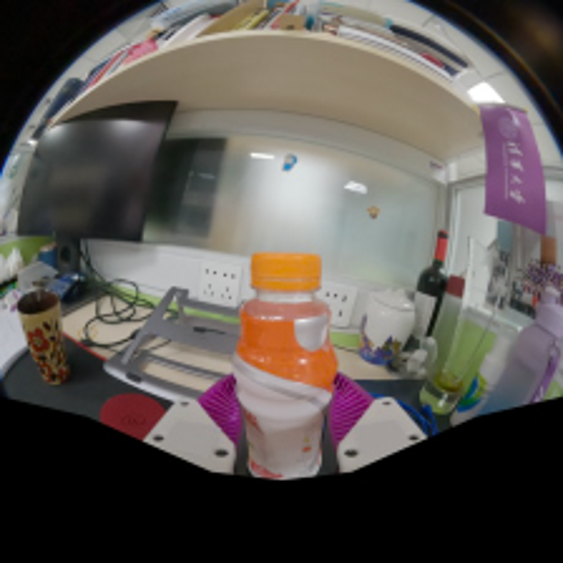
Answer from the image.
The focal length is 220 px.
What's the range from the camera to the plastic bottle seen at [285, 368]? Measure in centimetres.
Approximately 9 centimetres.

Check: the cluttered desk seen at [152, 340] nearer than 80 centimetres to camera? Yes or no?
Yes

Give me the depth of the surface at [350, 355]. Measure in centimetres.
Its depth is about 39 centimetres.

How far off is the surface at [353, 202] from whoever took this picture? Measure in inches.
The surface at [353, 202] sits about 16 inches away.

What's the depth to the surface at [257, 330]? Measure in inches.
Estimated at 4 inches.

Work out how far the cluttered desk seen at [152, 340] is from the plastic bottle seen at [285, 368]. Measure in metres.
Estimated: 0.32 metres.

